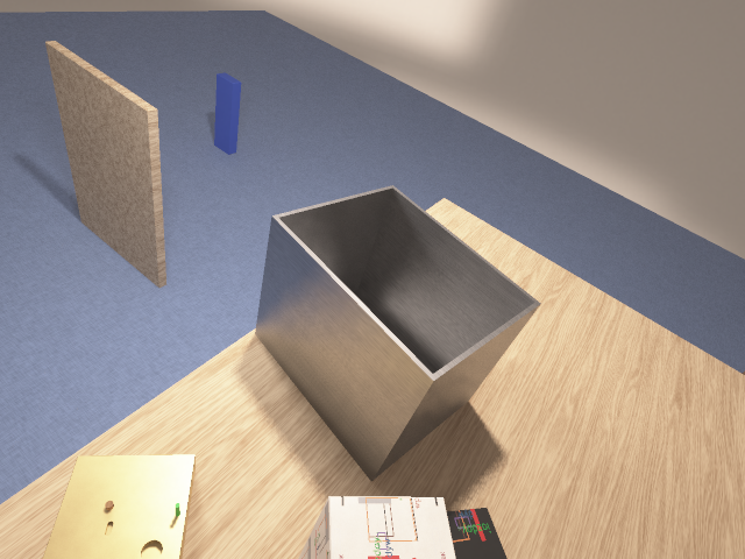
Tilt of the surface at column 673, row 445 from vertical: 90 deg
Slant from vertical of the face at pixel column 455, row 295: 0 deg
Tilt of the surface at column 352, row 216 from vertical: 0 deg
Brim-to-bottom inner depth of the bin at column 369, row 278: 0.232 m
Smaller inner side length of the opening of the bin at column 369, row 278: 0.215 m
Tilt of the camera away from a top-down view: 50 deg
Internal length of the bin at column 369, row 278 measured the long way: 0.281 m
